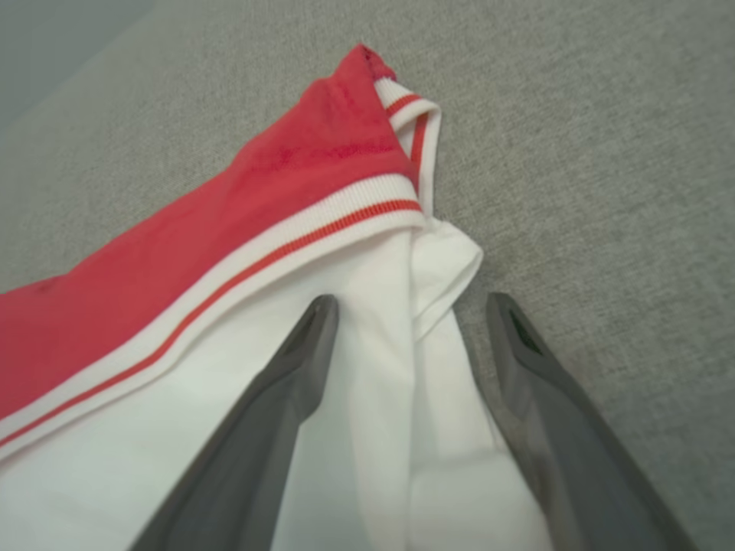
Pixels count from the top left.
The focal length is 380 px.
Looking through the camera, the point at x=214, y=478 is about 60 mm away.
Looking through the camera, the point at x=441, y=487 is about 82 mm away.
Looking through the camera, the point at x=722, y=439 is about 65 mm away.
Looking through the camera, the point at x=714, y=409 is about 66 mm away.
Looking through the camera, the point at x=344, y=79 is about 113 mm away.
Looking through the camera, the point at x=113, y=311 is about 138 mm away.
